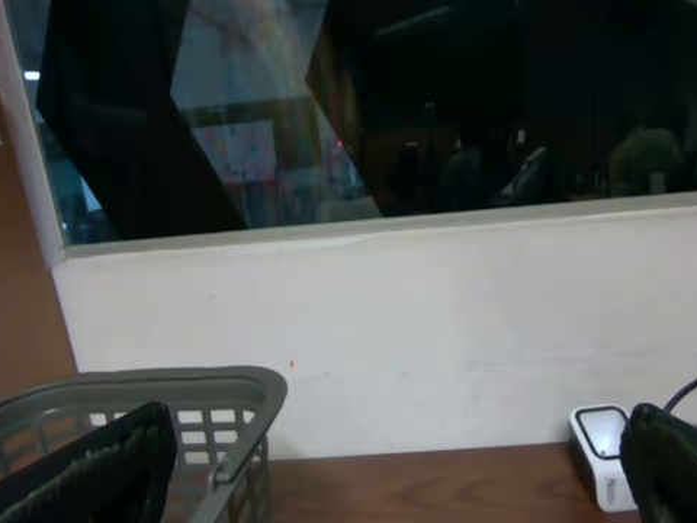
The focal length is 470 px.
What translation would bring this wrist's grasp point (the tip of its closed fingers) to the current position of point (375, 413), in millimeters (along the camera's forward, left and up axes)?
(649, -35, -206)

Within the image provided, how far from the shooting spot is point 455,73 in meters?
0.656

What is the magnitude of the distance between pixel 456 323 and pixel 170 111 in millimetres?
527

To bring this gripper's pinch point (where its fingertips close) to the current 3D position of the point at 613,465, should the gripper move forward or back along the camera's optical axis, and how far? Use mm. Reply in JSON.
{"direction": "forward", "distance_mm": 468}

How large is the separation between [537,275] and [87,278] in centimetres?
67.5

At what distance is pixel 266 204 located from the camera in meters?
0.733

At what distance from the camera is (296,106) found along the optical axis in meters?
0.694

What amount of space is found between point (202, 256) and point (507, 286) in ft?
1.488

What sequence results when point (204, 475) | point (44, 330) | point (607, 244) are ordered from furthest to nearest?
point (44, 330) → point (607, 244) → point (204, 475)

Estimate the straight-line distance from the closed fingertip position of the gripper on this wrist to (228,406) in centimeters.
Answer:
41.2

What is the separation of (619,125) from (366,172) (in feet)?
1.221

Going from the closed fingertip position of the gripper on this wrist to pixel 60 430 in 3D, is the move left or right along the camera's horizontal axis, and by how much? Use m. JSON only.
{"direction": "left", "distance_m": 0.299}

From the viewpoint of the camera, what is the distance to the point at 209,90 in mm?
705

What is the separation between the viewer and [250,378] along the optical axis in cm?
46.0

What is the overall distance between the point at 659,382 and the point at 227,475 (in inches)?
26.26

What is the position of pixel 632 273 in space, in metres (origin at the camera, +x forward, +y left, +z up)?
(0.649, -0.414, -0.018)

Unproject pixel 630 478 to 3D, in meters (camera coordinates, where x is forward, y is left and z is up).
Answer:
(0.088, -0.056, -0.043)

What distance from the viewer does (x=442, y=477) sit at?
68.0 centimetres

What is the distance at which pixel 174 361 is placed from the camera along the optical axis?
2.506ft

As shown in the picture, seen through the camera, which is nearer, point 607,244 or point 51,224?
point 607,244

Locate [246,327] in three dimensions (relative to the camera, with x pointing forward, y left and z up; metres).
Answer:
(0.738, 0.154, -0.101)

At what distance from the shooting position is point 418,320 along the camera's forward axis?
70.3 centimetres

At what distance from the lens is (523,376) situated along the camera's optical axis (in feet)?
2.305

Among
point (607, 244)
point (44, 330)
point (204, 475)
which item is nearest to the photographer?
point (204, 475)

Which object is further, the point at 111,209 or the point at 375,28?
the point at 111,209

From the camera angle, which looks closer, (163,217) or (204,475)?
(204,475)

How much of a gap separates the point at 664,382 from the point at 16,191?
3.257 ft
